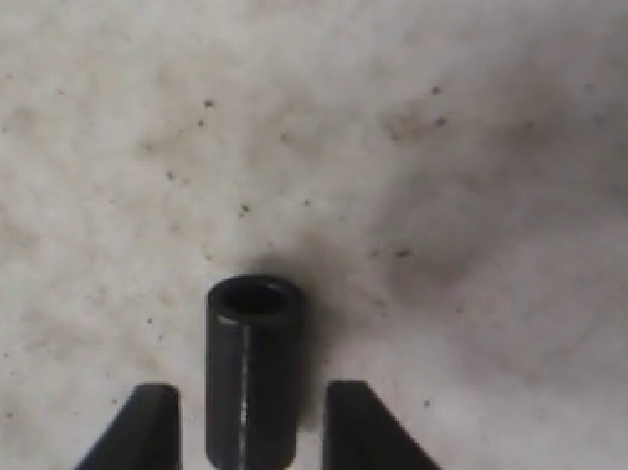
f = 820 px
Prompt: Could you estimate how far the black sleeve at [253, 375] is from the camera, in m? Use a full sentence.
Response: The black sleeve at [253, 375] is at a depth of 0.146 metres.

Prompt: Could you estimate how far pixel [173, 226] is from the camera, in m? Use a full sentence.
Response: Pixel [173, 226] is at a depth of 0.157 metres.

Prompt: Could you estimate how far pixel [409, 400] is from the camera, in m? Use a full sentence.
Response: Pixel [409, 400] is at a depth of 0.151 metres.

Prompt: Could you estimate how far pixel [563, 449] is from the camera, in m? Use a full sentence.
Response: Pixel [563, 449] is at a depth of 0.142 metres.

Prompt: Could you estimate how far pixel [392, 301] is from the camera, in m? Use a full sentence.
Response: Pixel [392, 301] is at a depth of 0.144 metres.

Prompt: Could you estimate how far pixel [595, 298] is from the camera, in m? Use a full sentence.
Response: Pixel [595, 298] is at a depth of 0.130 metres.

